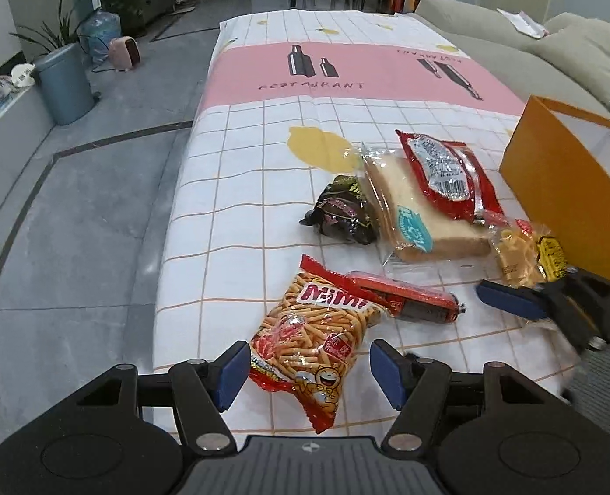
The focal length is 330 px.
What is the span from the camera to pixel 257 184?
1.057 ft

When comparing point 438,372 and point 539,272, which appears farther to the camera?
point 539,272

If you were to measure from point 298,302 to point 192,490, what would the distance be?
0.167 m

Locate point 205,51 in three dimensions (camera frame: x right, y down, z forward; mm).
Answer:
(-606, -1205, 1672)

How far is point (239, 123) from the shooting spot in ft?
1.312

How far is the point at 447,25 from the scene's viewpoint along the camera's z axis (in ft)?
2.806

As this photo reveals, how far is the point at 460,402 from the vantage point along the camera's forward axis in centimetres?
8.3

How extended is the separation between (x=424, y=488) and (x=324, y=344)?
5.46 inches

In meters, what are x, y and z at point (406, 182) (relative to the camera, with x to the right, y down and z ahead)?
(0.091, -0.060, 0.282)

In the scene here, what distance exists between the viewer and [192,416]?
67 millimetres

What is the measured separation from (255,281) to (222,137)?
215 mm

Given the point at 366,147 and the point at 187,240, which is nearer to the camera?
the point at 187,240

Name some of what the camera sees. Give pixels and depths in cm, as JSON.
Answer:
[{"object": "orange box", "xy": [571, 205], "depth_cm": 23.7}, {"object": "stick-snack bag", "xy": [312, 332], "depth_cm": 18.7}]

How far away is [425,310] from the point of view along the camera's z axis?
0.227 m

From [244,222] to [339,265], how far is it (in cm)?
9.4

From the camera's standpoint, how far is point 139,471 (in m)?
0.044

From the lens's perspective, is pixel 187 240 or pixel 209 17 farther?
pixel 209 17

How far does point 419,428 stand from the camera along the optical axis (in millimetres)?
61
